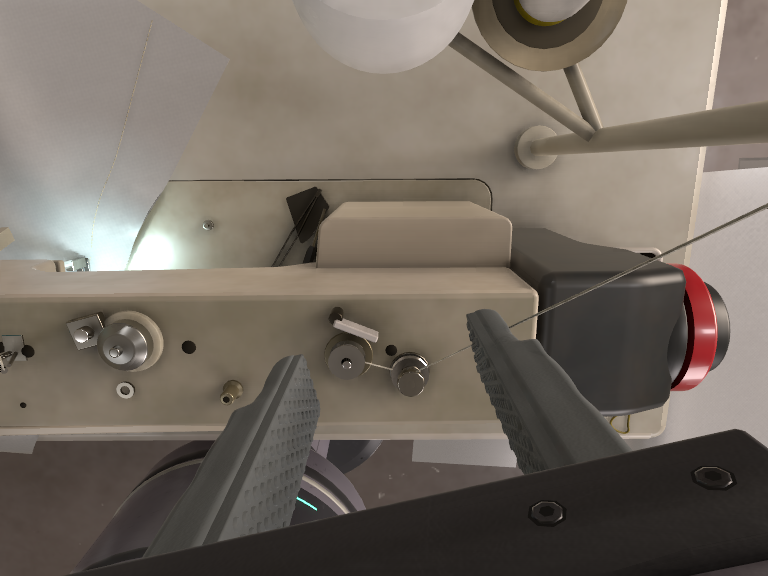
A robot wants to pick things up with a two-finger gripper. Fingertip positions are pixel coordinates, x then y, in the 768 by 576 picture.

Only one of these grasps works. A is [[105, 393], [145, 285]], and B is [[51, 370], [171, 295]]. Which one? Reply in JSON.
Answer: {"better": "A", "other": "slips"}

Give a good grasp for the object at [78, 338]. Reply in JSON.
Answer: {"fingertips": [[101, 389], [136, 285]]}

